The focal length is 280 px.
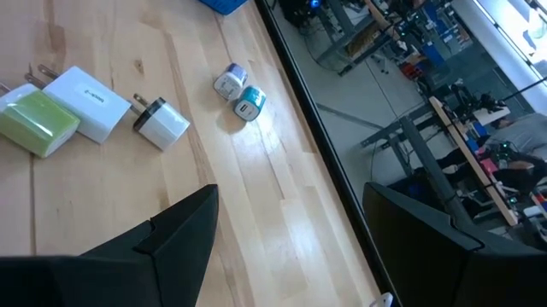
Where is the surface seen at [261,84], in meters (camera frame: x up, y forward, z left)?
(0.103, 0.428, 0.016)

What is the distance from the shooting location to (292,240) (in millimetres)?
306

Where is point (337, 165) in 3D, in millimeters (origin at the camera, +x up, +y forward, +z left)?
(-23, 436, -102)

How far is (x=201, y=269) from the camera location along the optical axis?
8.8cm

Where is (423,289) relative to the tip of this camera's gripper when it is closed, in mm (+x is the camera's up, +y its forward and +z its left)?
(-19, -36, -30)

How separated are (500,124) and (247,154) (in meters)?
3.273

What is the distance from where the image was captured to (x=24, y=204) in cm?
16.2

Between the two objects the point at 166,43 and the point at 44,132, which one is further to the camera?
the point at 166,43

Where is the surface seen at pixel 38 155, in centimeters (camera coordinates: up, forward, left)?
(-0.3, 17.8, 15.2)

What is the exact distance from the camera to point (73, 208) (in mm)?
178

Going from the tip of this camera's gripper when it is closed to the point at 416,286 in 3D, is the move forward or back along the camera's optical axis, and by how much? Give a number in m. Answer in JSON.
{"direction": "back", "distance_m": 0.033}

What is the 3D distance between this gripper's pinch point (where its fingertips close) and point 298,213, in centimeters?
23.5

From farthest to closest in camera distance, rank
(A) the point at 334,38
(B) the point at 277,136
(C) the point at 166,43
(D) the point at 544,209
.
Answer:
(A) the point at 334,38
(D) the point at 544,209
(B) the point at 277,136
(C) the point at 166,43

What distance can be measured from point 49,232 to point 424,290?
19.6cm

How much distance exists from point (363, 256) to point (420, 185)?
7.834 ft

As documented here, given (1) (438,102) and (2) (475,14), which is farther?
(2) (475,14)

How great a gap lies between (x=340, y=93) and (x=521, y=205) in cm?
202.4

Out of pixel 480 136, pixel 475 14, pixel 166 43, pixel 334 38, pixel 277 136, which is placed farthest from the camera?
pixel 475 14

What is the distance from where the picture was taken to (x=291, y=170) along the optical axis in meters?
0.371

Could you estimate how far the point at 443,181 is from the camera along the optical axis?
92.51 inches

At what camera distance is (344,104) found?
10.742 feet

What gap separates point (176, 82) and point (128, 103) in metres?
0.091

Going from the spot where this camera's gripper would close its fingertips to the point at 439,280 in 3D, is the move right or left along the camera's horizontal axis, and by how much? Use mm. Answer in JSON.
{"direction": "right", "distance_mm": 31}

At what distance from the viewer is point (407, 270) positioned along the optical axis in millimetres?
80

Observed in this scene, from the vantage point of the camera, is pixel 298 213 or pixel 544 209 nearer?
pixel 298 213

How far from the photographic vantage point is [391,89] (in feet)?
14.658

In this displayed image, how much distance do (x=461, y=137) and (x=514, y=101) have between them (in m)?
1.078
